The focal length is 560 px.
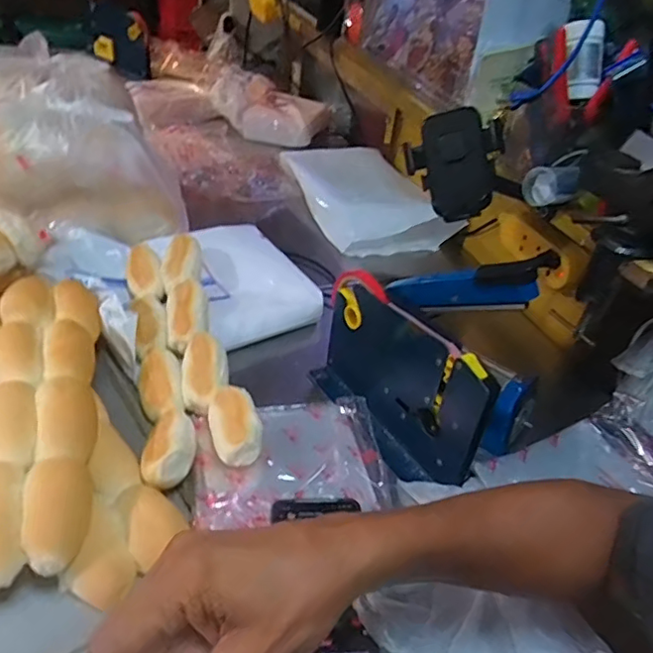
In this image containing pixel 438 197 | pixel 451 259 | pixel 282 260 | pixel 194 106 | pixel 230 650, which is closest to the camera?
pixel 230 650

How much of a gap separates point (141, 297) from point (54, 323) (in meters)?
0.104

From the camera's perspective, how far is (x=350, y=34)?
1102 mm

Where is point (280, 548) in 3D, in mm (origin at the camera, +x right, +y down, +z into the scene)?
(-22, 107, 266)

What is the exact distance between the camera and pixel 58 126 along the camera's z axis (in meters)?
0.647

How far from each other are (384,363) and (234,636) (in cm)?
38.2

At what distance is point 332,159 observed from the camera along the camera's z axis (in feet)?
3.438

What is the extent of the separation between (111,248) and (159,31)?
217.7 cm

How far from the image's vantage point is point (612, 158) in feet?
1.740

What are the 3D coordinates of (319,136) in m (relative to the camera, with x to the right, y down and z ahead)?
(-0.014, -0.436, 1.323)

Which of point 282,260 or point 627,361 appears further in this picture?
point 282,260

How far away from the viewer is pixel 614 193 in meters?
0.530

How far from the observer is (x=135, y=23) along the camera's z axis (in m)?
1.354

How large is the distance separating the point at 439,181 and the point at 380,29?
21.80 inches

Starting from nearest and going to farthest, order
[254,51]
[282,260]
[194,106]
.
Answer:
1. [282,260]
2. [194,106]
3. [254,51]

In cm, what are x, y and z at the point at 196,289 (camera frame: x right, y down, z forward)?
(-14.4, -4.0, 64.2)

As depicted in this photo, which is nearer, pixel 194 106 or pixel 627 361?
pixel 627 361

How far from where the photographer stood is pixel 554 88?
0.583 metres

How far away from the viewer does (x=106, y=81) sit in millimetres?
835

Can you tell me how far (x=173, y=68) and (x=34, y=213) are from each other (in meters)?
0.899

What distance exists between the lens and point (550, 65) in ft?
1.958

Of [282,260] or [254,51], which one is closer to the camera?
[282,260]

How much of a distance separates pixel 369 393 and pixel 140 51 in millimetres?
1142
